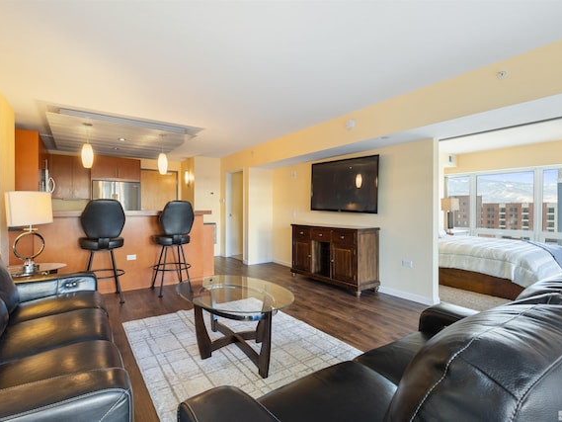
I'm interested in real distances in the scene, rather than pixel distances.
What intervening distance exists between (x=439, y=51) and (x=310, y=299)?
3.00m

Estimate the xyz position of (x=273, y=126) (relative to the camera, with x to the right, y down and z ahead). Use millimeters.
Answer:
(-124, -1329, 4473)

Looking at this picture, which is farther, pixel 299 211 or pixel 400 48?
pixel 299 211

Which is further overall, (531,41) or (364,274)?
(364,274)

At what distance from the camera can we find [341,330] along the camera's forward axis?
9.06 ft

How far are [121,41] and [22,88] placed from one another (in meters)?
1.75

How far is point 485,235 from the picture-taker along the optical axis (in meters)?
6.46

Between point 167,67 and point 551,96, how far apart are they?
10.6 ft

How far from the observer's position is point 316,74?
2734 millimetres

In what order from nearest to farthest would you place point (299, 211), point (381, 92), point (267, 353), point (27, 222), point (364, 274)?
point (267, 353) → point (27, 222) → point (381, 92) → point (364, 274) → point (299, 211)

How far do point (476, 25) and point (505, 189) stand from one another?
18.3 feet

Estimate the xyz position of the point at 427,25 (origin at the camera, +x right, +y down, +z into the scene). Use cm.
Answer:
(103, -131, 199)

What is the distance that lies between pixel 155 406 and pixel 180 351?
2.13 ft

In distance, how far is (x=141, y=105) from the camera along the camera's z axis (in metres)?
3.48

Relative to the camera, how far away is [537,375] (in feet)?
1.55

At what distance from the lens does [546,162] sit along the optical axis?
5.45 meters

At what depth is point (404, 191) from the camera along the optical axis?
3844 mm

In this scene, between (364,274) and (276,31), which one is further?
(364,274)

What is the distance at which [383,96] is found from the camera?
10.7ft

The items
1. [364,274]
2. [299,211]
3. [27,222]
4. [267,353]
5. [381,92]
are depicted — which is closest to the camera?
[267,353]

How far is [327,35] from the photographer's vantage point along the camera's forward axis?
2.13 m

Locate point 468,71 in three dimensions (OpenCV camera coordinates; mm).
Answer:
(1770, -1314, 2656)

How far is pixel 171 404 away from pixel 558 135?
6.89 meters
